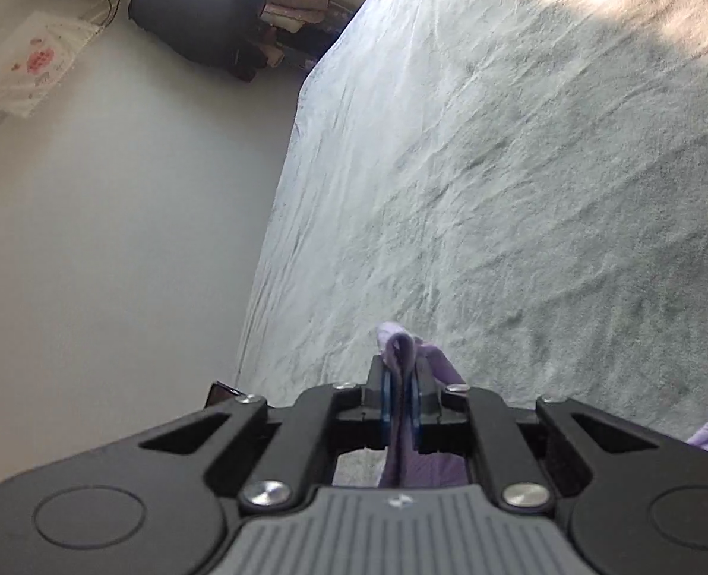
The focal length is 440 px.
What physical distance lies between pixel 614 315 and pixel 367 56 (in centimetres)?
98.5

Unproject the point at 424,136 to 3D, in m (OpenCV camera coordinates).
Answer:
(0.088, -0.191, 0.535)

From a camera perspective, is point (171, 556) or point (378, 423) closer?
point (171, 556)

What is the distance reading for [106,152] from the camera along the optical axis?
6.188 feet

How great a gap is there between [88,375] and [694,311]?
6.255 ft

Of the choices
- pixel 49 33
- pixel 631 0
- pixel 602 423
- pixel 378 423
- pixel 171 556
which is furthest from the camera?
pixel 49 33

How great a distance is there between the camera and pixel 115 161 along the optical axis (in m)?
1.896

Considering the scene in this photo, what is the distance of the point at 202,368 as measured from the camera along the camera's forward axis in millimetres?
1804

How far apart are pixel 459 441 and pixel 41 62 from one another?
2652 mm

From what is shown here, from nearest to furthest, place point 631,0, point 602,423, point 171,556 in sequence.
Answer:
point 171,556, point 602,423, point 631,0

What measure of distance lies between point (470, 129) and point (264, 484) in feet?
1.414

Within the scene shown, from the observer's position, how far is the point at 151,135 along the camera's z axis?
2036 mm

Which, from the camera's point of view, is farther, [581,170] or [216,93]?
[216,93]

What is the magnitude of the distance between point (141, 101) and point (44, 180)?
70.7 cm

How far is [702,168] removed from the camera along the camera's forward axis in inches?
6.88

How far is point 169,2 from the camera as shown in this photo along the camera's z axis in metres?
2.011

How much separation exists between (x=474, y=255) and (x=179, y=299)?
1.735m

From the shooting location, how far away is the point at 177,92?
218.8 centimetres

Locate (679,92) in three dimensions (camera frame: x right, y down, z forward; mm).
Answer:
(194, -116, 193)

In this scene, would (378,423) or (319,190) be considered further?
(319,190)

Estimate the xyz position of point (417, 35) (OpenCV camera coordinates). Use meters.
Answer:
(0.105, -0.442, 0.681)

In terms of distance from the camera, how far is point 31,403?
4.559ft

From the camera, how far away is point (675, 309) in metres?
0.180
